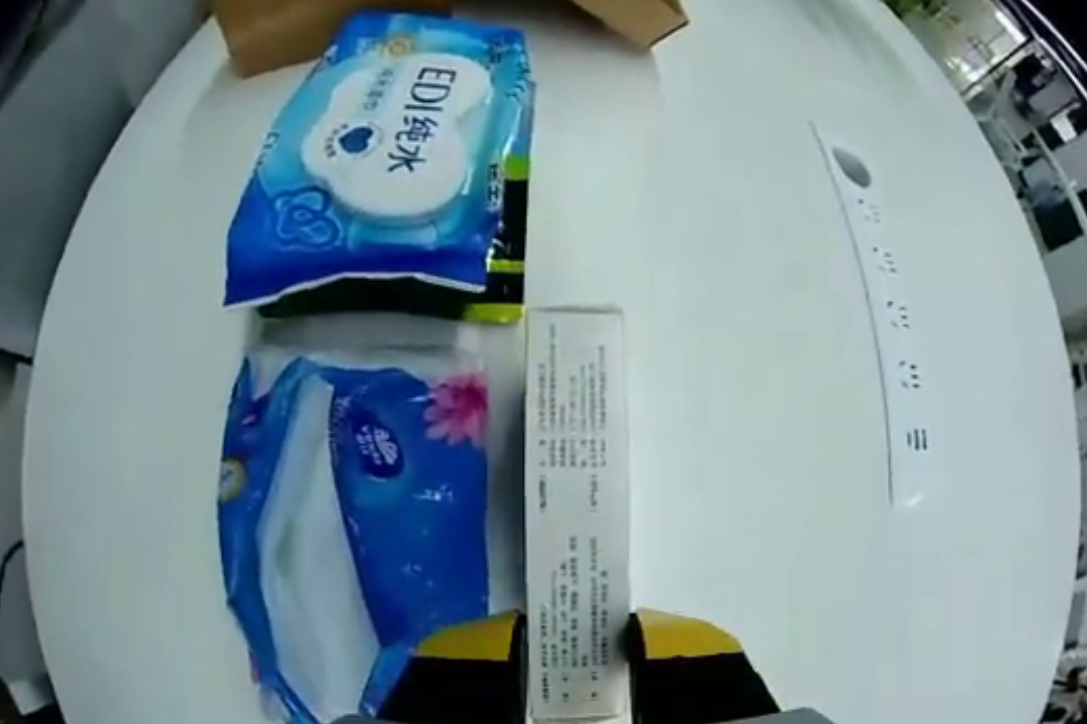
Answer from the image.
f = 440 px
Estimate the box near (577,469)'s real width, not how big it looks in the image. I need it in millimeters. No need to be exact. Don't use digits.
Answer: Twenty-seven millimetres.
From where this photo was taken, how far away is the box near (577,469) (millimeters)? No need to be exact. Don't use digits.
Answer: One hundred sixteen millimetres.
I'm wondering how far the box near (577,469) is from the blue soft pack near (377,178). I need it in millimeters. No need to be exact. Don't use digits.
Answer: One hundred twenty-nine millimetres.
